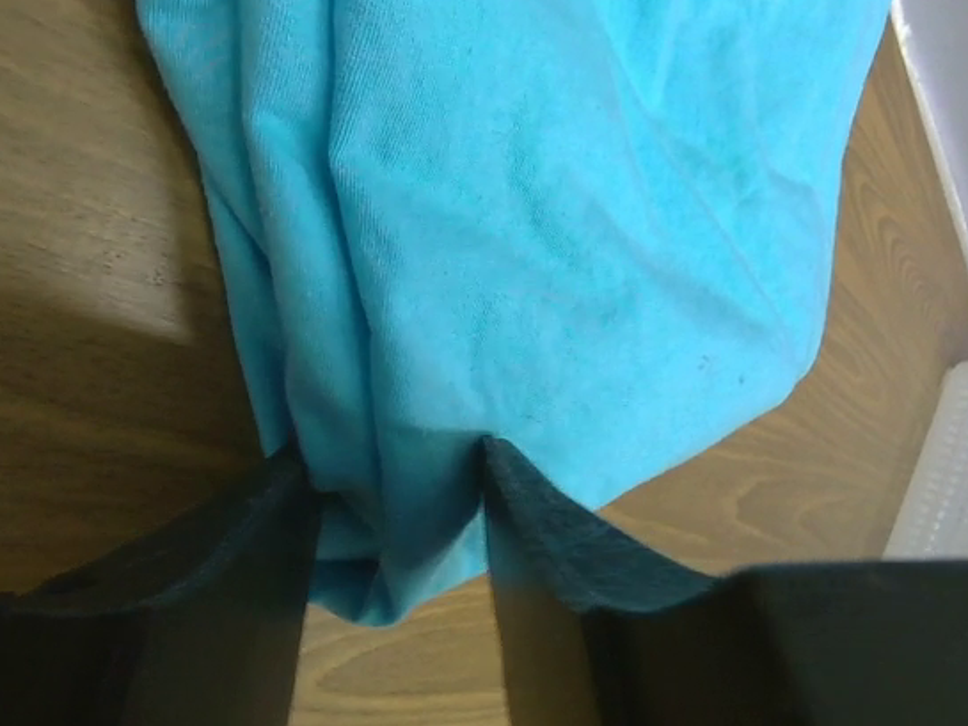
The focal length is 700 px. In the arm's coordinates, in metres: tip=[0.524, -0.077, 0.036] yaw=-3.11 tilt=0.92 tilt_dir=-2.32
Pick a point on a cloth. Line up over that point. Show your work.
Cloth: at (523, 176)
Where the gripper would land: (400, 449)
Offset right in the image ≈ 0.019 m
Offset up in the image ≈ 0.056 m
Image right, in the arm's axes = (cos(yaw), sin(yaw)) = (cos(-3.11), sin(-3.11)) = (-1.000, -0.032)
Image up, in the arm's axes = (-sin(yaw), cos(yaw)) = (0.032, -1.000)
Move = offset right * image right + offset up * image up = 0.019 * (-1.000, -0.032) + 0.056 * (0.032, -1.000) = (-0.017, -0.057) m
Goal = tip + move = (0.524, -0.077) + (-0.017, -0.057) = (0.507, -0.134) m
Distance to move = sqrt((-0.017)^2 + (-0.057)^2) = 0.059 m
Lined up already (within 0.02 m)? 0.059 >= 0.02, so no
